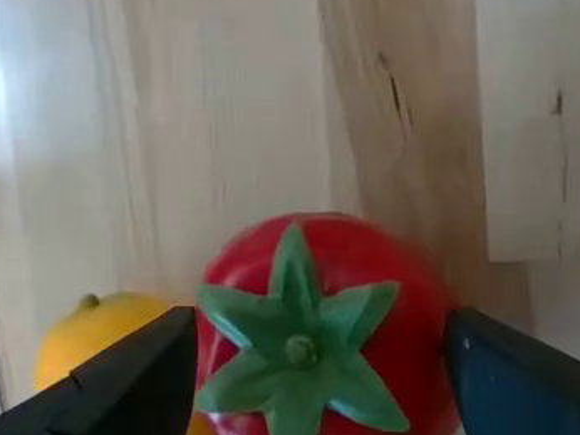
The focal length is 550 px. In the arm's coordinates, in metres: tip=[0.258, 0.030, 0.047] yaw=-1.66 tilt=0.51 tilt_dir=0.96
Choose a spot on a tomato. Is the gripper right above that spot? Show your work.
Tomato: pixel (326, 397)
Where the gripper would land: (328, 335)
Error right in the picture: about 0.003 m
Error up in the picture: about -0.010 m
Picture right, in the arm's axes = (cos(yaw), sin(yaw)) = (cos(-1.66), sin(-1.66)) = (-0.089, -0.996)
Picture up, in the arm's axes = (-sin(yaw), cos(yaw)) = (0.996, -0.089)
Move = error right * picture right + error up * picture up = 0.003 * (-0.089, -0.996) + (-0.010) * (0.996, -0.089) = (-0.010, -0.002) m
New position = tip + move = (0.258, 0.030) + (-0.010, -0.002) = (0.248, 0.028) m
Distance to move = sqrt((-0.010)^2 + (-0.002)^2) = 0.010 m
Lined up (within 0.02 m)? 0.010 < 0.02, so yes
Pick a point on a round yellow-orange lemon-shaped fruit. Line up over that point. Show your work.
Round yellow-orange lemon-shaped fruit: pixel (104, 318)
Where the gripper would land: (328, 335)
Error right in the picture: about -0.077 m
Error up in the picture: about -0.009 m (measured parallel to the ground, though from here the point appears above the landing spot)
Picture right, in the arm's axes = (cos(yaw), sin(yaw)) = (cos(-1.66), sin(-1.66)) = (-0.089, -0.996)
Picture up, in the arm's axes = (-sin(yaw), cos(yaw)) = (0.996, -0.089)
Move = error right * picture right + error up * picture up = -0.077 * (-0.089, -0.996) + (-0.009) * (0.996, -0.089) = (-0.002, 0.077) m
New position = tip + move = (0.258, 0.030) + (-0.002, 0.077) = (0.256, 0.107) m
Distance to move = sqrt((-0.002)^2 + 0.077^2) = 0.077 m
Lined up to begin with (within 0.02 m)? 0.077 >= 0.02, so no
